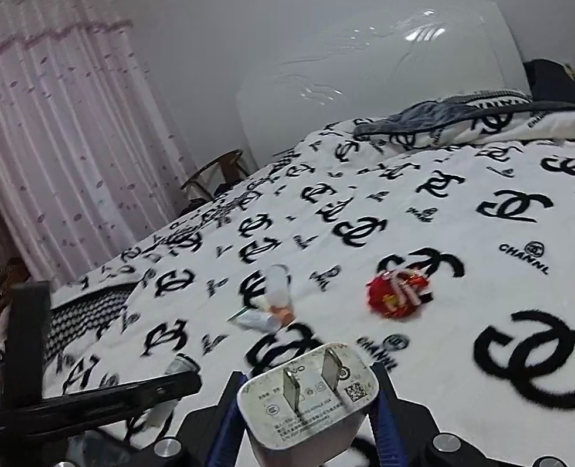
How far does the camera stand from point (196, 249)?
872 millimetres

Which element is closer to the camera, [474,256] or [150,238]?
[474,256]

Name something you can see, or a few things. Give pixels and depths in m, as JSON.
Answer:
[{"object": "white charger", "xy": [305, 411], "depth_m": 0.094}]

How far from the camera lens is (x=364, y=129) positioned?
1.13 m

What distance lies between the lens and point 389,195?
0.70 m

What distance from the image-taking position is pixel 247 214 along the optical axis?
1032mm

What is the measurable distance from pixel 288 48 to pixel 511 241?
2165mm

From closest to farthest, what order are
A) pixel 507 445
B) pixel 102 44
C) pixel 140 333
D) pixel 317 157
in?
pixel 507 445, pixel 140 333, pixel 317 157, pixel 102 44

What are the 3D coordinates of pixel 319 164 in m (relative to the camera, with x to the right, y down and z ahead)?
(0.100, -0.225, 1.152)

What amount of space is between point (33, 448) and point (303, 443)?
6.88 inches

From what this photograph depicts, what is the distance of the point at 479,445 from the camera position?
0.18 metres

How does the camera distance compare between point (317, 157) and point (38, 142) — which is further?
point (38, 142)

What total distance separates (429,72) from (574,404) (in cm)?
201.4

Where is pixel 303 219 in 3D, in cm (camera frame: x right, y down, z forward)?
(3.6, -3.2, 82.7)

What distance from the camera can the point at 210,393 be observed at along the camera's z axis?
1.200ft

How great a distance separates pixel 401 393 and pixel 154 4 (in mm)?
3063

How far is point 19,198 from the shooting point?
148.8 centimetres

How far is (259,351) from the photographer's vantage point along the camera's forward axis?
411mm
